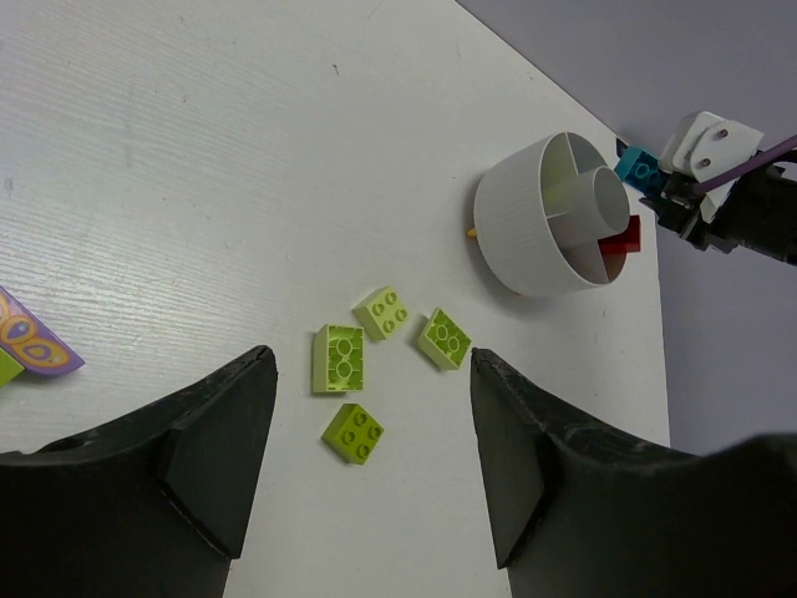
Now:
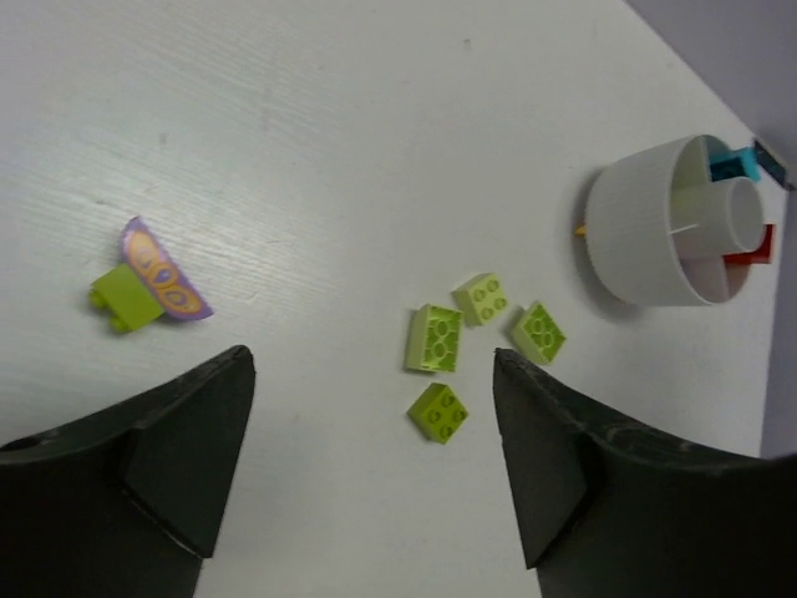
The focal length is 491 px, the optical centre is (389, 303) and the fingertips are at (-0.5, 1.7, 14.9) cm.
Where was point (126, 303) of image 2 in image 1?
out of view
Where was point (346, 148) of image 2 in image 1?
[222, 178]
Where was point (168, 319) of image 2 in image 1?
[33, 376]
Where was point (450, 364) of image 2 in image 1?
[357, 382]
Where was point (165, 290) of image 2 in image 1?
[22, 345]
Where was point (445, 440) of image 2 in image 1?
[363, 460]
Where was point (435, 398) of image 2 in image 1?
[347, 418]
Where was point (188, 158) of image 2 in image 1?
[42, 203]
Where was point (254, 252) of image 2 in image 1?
[131, 294]
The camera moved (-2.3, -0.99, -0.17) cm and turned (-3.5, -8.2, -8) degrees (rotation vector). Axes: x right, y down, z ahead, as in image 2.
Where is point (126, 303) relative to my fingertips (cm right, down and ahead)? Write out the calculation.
In image 1: out of view, so can't triangulate
Estimated depth ≈ 24.6 cm
Right of the camera = (x − centre x) × depth ÷ focal length = (126 − 389) × 24.6 ÷ 491 = -13.2 cm
Down from the camera = (y − centre y) × depth ÷ focal length = (303 − 303) × 24.6 ÷ 491 = 0.0 cm
From the fingertips = (right, down, depth) − fingertips = (-13.2, 0.0, 24.6) − (-0.5, 1.7, 14.9) = (-12.7, -1.7, 9.7) cm
Between the fingers? no
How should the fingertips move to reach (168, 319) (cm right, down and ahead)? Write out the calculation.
In image 1: (33, 376)
Lens distortion: too large to triangulate
Estimated depth ≈ 28.4 cm
Right of the camera = (x − centre x) × depth ÷ focal length = (168 − 389) × 28.4 ÷ 491 = -12.8 cm
Down from the camera = (y − centre y) × depth ÷ focal length = (319 − 303) × 28.4 ÷ 491 = 0.9 cm
From the fingertips = (right, down, depth) − fingertips = (-12.8, 0.9, 28.4) − (-0.5, 1.7, 14.9) = (-12.3, -0.8, 13.5) cm
Between the fingers? no
